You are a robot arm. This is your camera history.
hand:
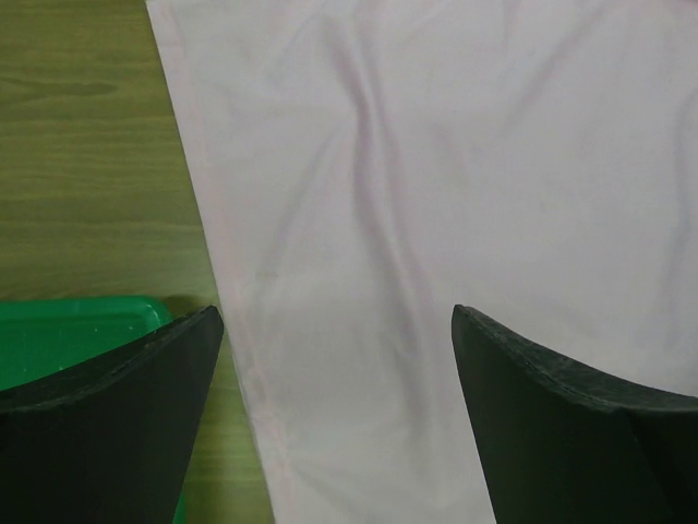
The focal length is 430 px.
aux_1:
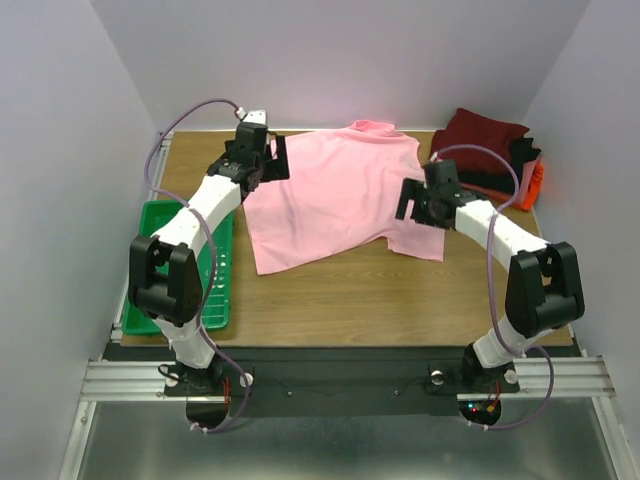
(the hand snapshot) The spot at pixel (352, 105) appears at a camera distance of 33.0 cm.
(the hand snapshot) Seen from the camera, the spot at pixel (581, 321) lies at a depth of 33.0 cm.
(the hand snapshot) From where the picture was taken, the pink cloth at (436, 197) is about 33.1 cm away.
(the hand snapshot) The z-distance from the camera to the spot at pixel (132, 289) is 31.5 cm.
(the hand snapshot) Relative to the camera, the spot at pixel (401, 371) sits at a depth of 32.2 cm.
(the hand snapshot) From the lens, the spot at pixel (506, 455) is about 10.0 cm away.
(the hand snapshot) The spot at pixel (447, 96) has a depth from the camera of 33.5 cm.
